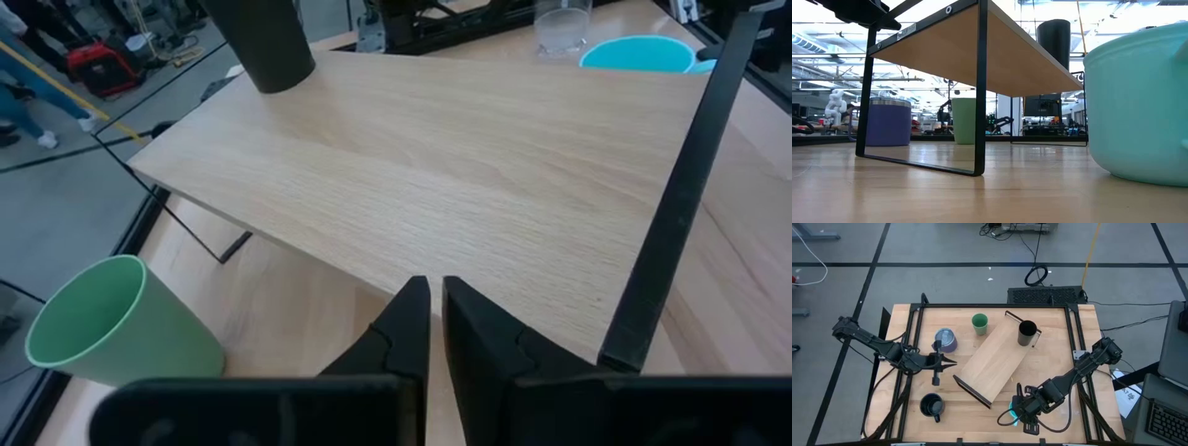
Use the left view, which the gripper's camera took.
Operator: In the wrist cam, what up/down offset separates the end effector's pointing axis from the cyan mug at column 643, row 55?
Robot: Shift 8.1 centimetres up to line up.
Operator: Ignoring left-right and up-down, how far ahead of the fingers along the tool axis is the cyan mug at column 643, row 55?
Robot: Around 29.9 centimetres forward.
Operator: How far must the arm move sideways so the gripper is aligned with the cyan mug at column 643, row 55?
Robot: About 21.2 centimetres to the right, I think.
